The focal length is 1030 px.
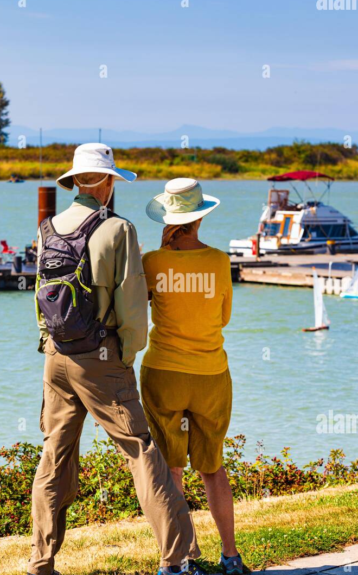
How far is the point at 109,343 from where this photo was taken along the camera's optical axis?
4.88m

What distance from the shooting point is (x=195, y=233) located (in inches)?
206

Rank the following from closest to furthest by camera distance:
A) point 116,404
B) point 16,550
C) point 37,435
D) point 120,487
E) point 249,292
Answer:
point 116,404 < point 16,550 < point 120,487 < point 37,435 < point 249,292

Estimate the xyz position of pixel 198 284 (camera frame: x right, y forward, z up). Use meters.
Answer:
(0.10, 5.09, 0.02)

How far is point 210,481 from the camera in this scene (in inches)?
207

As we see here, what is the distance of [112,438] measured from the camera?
195 inches

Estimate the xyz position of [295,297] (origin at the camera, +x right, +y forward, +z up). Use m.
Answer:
(4.71, 41.78, -0.39)

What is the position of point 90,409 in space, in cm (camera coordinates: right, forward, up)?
(-42, 491, -58)

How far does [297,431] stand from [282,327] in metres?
17.0

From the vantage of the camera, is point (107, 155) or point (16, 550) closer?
point (107, 155)

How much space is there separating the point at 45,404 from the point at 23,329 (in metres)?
30.4

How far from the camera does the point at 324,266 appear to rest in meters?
45.4

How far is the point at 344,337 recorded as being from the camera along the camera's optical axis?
108 ft

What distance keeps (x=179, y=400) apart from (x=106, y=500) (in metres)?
2.99

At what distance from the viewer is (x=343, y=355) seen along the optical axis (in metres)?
29.3

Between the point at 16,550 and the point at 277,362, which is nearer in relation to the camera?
the point at 16,550

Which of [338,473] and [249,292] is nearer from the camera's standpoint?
[338,473]

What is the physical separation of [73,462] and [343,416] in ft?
51.4

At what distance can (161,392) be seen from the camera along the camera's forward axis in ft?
16.8

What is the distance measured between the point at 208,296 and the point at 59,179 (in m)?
0.99

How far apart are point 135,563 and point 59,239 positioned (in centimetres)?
180

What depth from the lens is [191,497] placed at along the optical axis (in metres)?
8.10

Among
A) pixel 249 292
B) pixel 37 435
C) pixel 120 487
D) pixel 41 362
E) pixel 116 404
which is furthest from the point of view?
pixel 249 292
